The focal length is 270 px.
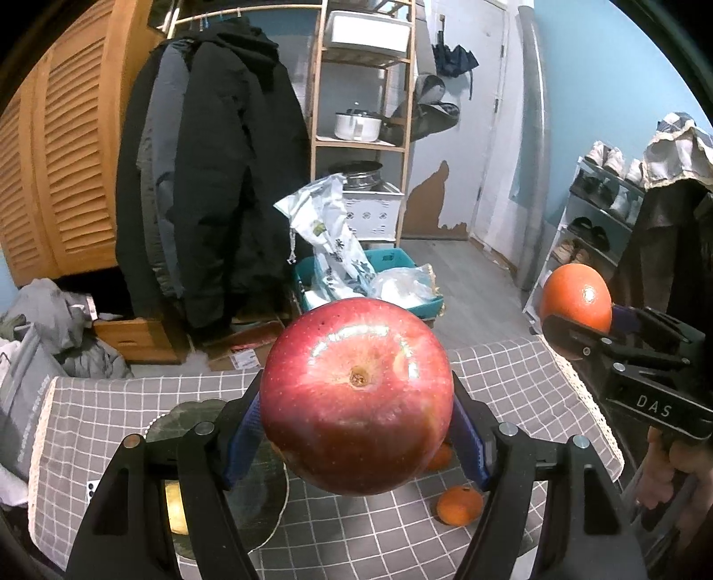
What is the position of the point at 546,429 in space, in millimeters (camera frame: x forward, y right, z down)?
(385, 367, 246)

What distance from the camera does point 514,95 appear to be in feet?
3.885

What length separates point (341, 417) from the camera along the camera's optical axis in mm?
70

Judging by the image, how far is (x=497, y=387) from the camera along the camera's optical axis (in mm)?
472

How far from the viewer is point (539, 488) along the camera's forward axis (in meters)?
0.290

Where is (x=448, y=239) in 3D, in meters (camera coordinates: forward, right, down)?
(1.952, 0.711, -0.462)

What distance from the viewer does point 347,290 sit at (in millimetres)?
685

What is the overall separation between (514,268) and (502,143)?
881 millimetres

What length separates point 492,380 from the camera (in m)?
0.482

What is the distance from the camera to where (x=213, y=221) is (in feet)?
1.608

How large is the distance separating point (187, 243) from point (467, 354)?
617mm

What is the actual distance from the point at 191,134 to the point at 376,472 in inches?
24.10

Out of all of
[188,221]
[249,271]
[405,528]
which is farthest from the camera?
[249,271]

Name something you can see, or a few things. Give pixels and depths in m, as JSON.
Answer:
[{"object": "apple", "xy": [357, 397], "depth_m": 0.073}]

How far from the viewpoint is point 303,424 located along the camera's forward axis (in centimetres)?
7.0

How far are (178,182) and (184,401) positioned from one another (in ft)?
1.371

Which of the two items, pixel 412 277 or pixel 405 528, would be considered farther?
pixel 412 277

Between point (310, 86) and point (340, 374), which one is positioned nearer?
point (340, 374)
